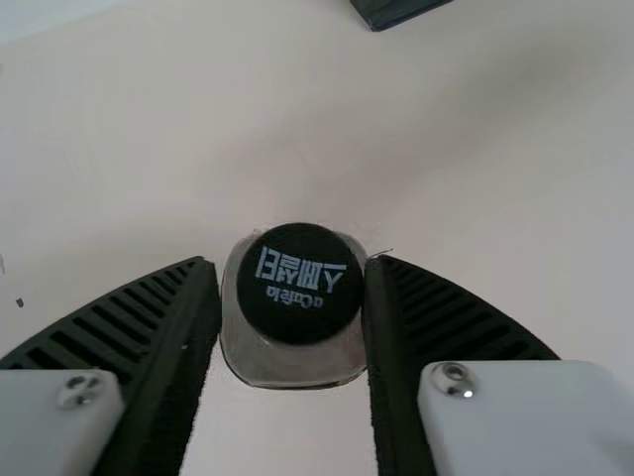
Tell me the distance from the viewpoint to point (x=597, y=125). Approximately 34.7 centimeters.
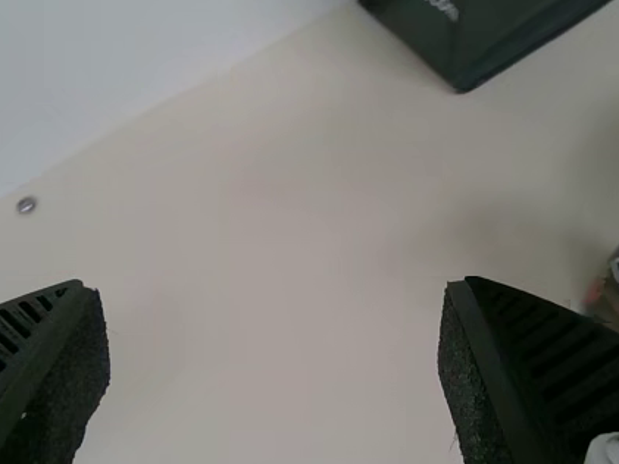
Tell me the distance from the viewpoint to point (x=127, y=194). Approximately 42.5 centimeters.
